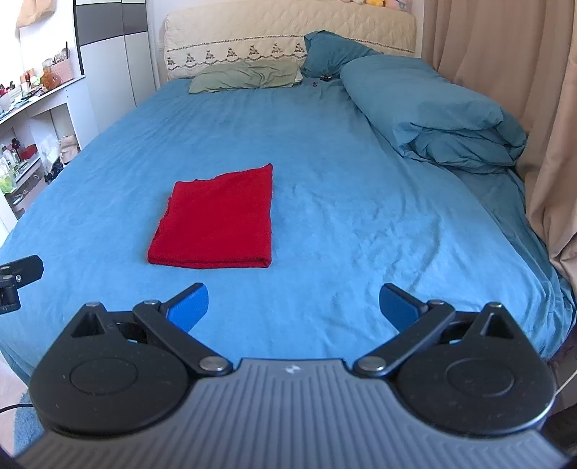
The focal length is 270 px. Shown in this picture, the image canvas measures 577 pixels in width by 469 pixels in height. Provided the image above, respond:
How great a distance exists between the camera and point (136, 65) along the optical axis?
133.4 centimetres

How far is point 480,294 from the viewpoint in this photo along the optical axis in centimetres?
38.1

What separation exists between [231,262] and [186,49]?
173.9cm

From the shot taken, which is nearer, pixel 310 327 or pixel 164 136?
pixel 310 327

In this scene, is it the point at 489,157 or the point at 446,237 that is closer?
the point at 446,237

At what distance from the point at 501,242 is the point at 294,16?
5.564ft

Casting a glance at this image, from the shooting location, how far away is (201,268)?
0.430 metres

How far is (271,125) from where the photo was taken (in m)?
0.917

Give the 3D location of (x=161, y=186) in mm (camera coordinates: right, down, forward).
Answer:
(-330, -108, 619)

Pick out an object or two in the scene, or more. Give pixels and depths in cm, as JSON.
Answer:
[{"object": "rolled teal duvet", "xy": [433, 112], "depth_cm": 63.3}]

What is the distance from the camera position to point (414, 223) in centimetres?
51.9

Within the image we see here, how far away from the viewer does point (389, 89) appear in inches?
31.23

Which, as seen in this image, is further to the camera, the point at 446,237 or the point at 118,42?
the point at 118,42

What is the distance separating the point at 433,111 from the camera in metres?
0.633

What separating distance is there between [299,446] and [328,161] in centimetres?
71.0

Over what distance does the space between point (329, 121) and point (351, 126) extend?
0.087 metres

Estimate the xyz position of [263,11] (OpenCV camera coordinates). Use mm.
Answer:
(-185, -1405, 1300)

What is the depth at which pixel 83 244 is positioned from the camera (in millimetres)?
456
